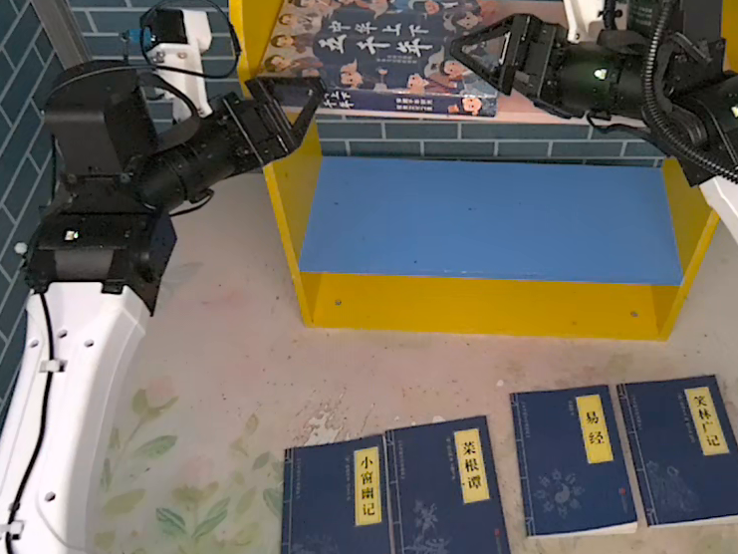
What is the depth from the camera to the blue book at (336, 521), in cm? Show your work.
Real size ~ 13.4 cm
Opposite edges: (279, 524), (392, 518)
Apparent size = sqrt((392 - 279)**2 + (524 - 518)**2) = 113 px
Focal length ~ 730 px
Depth = focal length * real size / apparent size = 730 * 13.4 / 113 = 86.6 cm
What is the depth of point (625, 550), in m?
0.852
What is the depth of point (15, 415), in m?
0.440
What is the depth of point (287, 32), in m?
0.770
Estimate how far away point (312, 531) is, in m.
0.855
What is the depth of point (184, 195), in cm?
59.6
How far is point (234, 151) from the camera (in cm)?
61.8
